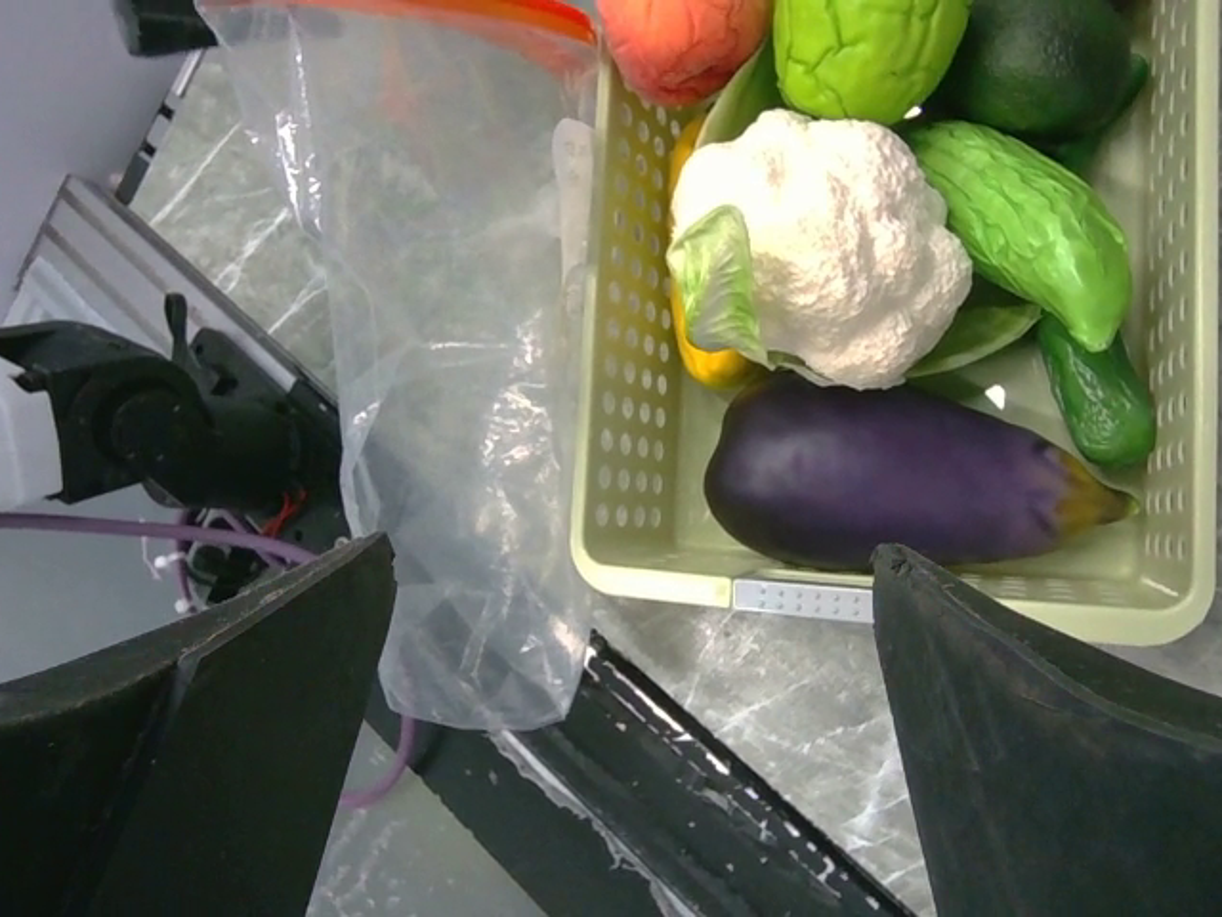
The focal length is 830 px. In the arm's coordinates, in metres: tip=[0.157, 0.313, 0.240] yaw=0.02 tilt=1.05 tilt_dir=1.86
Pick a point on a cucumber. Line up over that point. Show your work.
Cucumber: at (1100, 392)
Where the gripper would land: (839, 555)
Error right in the picture ≈ 0.089 m
Error up in the picture ≈ 0.057 m
Picture right, in the arm's axes = (cos(yaw), sin(yaw)) = (cos(0.02), sin(0.02)) = (1.000, 0.020)
Picture up, in the arm's axes = (-sin(yaw), cos(yaw)) = (-0.020, 1.000)
Move = error right × picture right + error up × picture up = 0.089 × (1.000, 0.020) + 0.057 × (-0.020, 1.000) = (0.088, 0.059) m
Target = tip + move = (0.157, 0.313) + (0.088, 0.059) = (0.245, 0.372) m
Length of the move = √(0.088² + 0.059²) = 0.106 m
Lined up before the move (within 0.02 m)? 0.106 ≥ 0.02, so no
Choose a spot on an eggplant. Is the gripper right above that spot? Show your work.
Eggplant: at (848, 472)
Where the gripper would land: (839, 555)
Error right in the picture ≈ 0.007 m
Error up in the picture ≈ 0.029 m
Picture right, in the arm's axes = (cos(yaw), sin(yaw)) = (cos(0.02), sin(0.02)) = (1.000, 0.020)
Picture up, in the arm's axes = (-sin(yaw), cos(yaw)) = (-0.020, 1.000)
Move = error right × picture right + error up × picture up = 0.007 × (1.000, 0.020) + 0.029 × (-0.020, 1.000) = (0.006, 0.029) m
Target = tip + move = (0.157, 0.313) + (0.006, 0.029) = (0.163, 0.342) m
Length of the move = √(0.006² + 0.029²) = 0.030 m
Lined up (within 0.02 m)? 0.030 ≥ 0.02, so no
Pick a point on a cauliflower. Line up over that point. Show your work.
Cauliflower: at (814, 258)
Where the gripper would land: (839, 555)
Error right in the picture ≈ 0.011 m (as if seen from straight overhead; perspective puts the point's pixel left of the landing spot)
Error up in the picture ≈ 0.088 m
Picture right, in the arm's axes = (cos(yaw), sin(yaw)) = (cos(0.02), sin(0.02)) = (1.000, 0.020)
Picture up, in the arm's axes = (-sin(yaw), cos(yaw)) = (-0.020, 1.000)
Move = error right × picture right + error up × picture up = 0.011 × (1.000, 0.020) + 0.088 × (-0.020, 1.000) = (0.009, 0.088) m
Target = tip + move = (0.157, 0.313) + (0.009, 0.088) = (0.166, 0.401) m
Length of the move = √(0.009² + 0.088²) = 0.088 m
Lined up before the move (within 0.02 m)? 0.088 ≥ 0.02, so no
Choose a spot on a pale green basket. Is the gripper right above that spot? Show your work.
Pale green basket: at (1152, 562)
Where the gripper would land: (839, 555)
Error right in the picture ≈ 0.102 m
Error up in the picture ≈ -0.003 m
Picture right, in the arm's axes = (cos(yaw), sin(yaw)) = (cos(0.02), sin(0.02)) = (1.000, 0.020)
Picture up, in the arm's axes = (-sin(yaw), cos(yaw)) = (-0.020, 1.000)
Move = error right × picture right + error up × picture up = 0.102 × (1.000, 0.020) + (-0.003) × (-0.020, 1.000) = (0.102, -0.001) m
Target = tip + move = (0.157, 0.313) + (0.102, -0.001) = (0.259, 0.312) m
Length of the move = √(0.102² + (-0.001)²) = 0.102 m
Lined up (within 0.02 m)? 0.102 ≥ 0.02, so no
